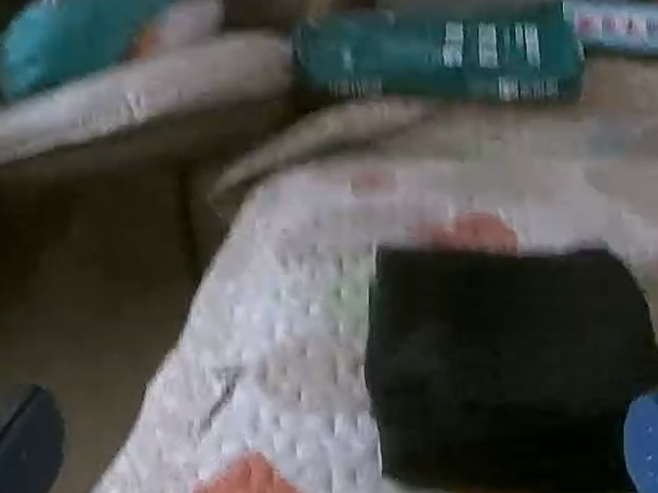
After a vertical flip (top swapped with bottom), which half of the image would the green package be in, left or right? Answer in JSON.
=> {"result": "right"}
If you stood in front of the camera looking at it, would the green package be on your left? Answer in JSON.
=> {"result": "yes"}
